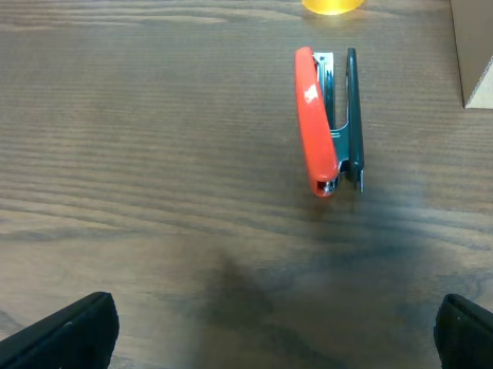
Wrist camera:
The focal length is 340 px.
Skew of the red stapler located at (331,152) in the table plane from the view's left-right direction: 87 deg
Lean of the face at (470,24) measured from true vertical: 4 deg
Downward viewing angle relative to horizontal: 60 deg
